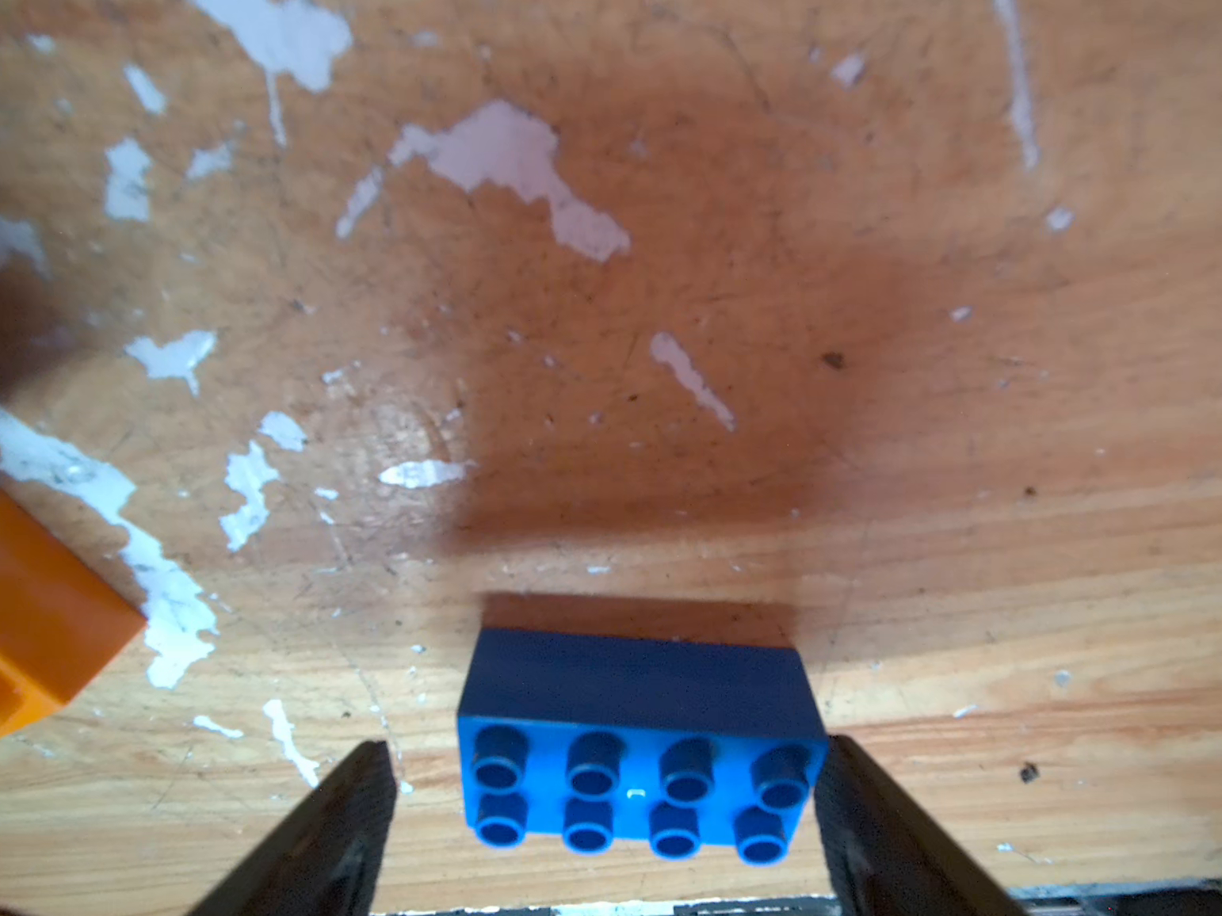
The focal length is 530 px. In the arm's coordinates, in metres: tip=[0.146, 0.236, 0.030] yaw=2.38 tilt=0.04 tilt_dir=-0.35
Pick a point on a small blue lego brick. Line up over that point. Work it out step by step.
Small blue lego brick: at (662, 744)
Spot straight below the gripper: (612, 769)
Error right in the image ≈ 0.009 m
Error up in the image ≈ 0.008 m
Image right, in the arm's axes = (cos(yaw), sin(yaw)) = (cos(2.38), sin(2.38)) = (-0.724, 0.690)
Image up, in the arm's axes = (-sin(yaw), cos(yaw)) = (-0.690, -0.724)
Move = error right × image right + error up × image up = 0.009 × (-0.724, 0.690) + 0.008 × (-0.690, -0.724) = (-0.012, 0.000) m
Goal = tip + move = (0.146, 0.236) + (-0.012, 0.000) = (0.134, 0.236) m
Distance to move = √((-0.012)² + 0.000²) = 0.012 m
Lined up to begin with (within 0.02 m)? 0.012 < 0.02, so yes
